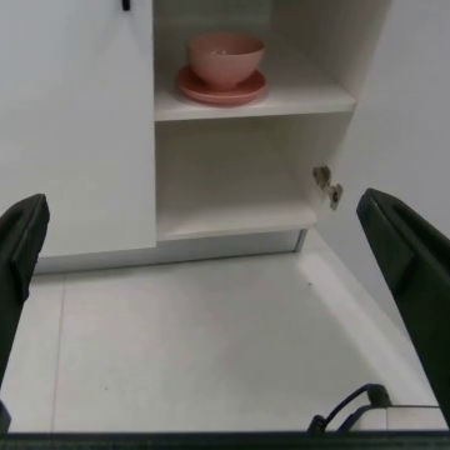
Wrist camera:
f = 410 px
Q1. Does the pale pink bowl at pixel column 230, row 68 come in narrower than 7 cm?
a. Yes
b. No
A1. b. No

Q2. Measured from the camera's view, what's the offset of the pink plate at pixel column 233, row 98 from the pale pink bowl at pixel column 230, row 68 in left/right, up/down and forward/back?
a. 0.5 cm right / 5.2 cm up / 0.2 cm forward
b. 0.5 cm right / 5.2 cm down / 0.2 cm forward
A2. b. 0.5 cm right / 5.2 cm down / 0.2 cm forward

